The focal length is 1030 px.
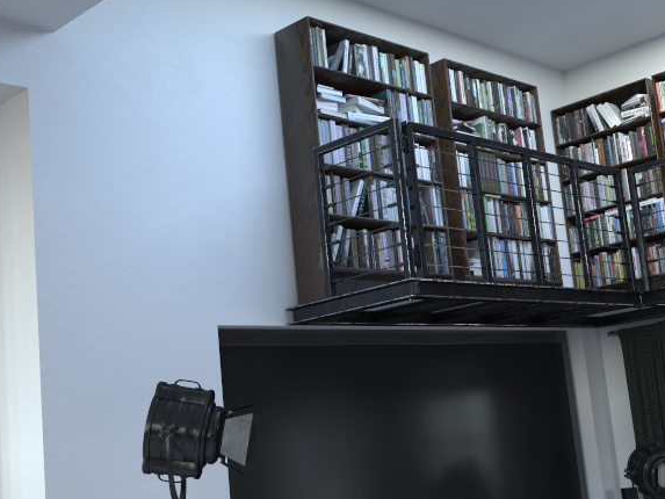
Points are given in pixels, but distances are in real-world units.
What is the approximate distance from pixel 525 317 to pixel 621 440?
1.72 metres

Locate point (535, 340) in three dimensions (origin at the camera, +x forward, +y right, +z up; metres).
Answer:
(7.43, 1.49, -0.67)

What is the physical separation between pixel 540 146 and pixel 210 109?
2.72m

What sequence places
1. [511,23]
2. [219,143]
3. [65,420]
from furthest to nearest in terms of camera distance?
[511,23] → [219,143] → [65,420]

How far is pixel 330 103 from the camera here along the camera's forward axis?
5.84 m

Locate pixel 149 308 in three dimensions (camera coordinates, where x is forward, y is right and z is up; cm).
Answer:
(511, -89, -29)

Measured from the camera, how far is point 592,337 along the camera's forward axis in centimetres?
776

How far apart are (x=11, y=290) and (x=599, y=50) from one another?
4890mm

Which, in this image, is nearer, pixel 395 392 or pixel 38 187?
pixel 38 187

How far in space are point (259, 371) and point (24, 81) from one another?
191 centimetres

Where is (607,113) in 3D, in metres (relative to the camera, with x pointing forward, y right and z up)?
(7.61, 2.07, 1.03)

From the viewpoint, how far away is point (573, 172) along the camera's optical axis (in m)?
6.31

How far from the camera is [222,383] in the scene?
215 inches

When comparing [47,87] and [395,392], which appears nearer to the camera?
[47,87]

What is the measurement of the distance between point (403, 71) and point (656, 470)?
9.85ft

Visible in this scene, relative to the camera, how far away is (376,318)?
608 centimetres

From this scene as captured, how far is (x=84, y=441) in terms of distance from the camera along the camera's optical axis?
15.5 feet

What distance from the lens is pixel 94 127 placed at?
201 inches

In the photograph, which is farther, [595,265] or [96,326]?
[595,265]

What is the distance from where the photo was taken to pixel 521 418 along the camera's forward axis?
7140mm

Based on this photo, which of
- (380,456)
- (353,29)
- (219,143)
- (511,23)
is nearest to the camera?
(219,143)

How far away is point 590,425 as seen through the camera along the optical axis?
7561 mm

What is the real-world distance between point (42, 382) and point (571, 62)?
5.05 m
